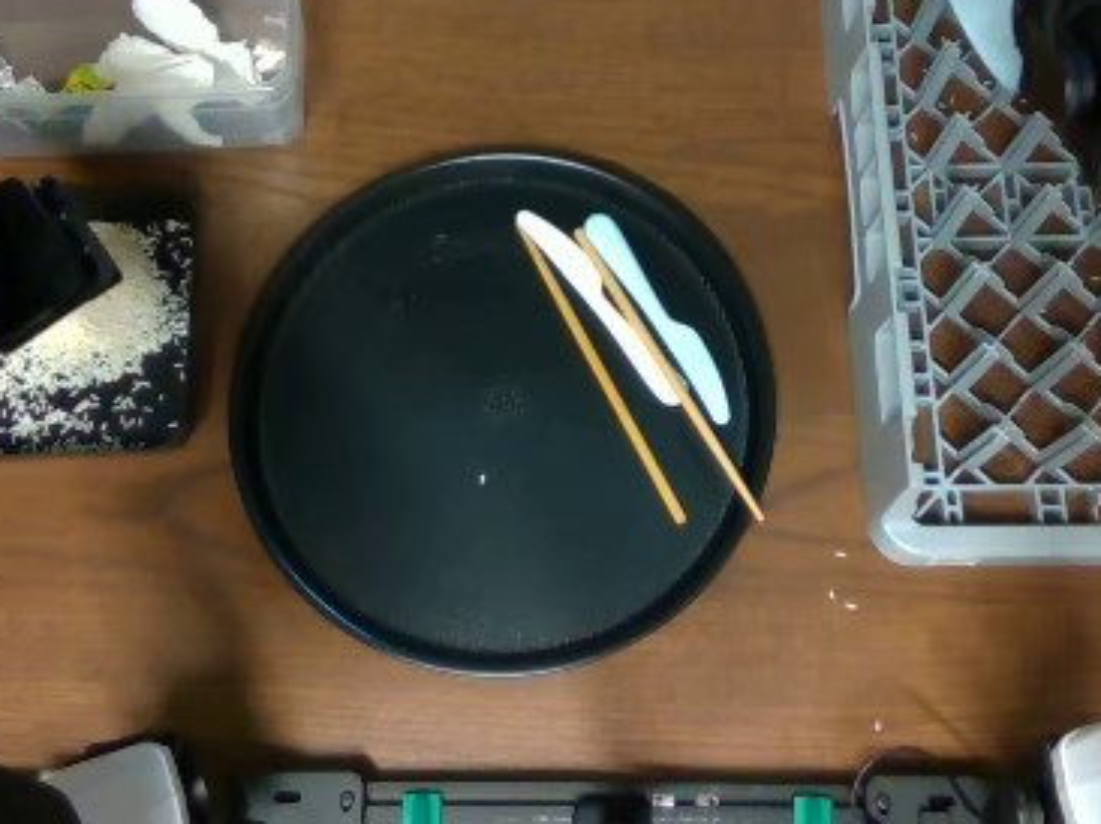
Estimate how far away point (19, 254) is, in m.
0.67
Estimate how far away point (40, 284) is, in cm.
66.6
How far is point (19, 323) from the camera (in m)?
0.66
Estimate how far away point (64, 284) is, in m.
0.67
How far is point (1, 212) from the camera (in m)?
0.67
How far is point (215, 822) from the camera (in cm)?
71.2
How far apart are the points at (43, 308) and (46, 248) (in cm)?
2.9
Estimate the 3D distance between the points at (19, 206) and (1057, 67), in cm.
48.3
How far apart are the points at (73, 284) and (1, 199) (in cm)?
5.6
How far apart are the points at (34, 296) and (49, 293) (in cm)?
0.7
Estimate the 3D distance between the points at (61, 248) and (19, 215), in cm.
2.7
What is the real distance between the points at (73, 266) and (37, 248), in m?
0.02
